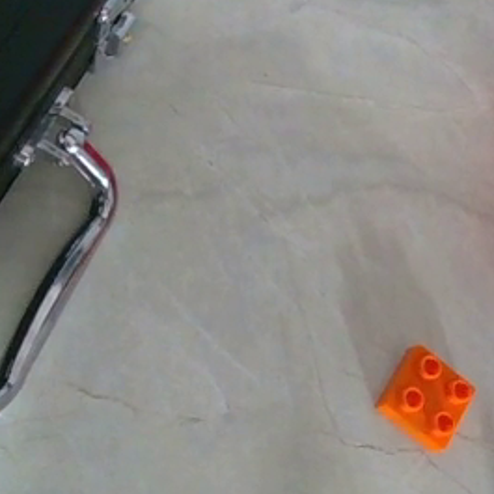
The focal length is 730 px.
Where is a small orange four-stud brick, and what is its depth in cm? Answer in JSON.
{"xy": [427, 397], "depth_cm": 29.5}
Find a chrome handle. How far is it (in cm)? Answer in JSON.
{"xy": [96, 181], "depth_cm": 27.1}
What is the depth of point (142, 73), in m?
0.31
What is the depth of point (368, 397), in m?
0.30
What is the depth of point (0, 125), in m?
0.22
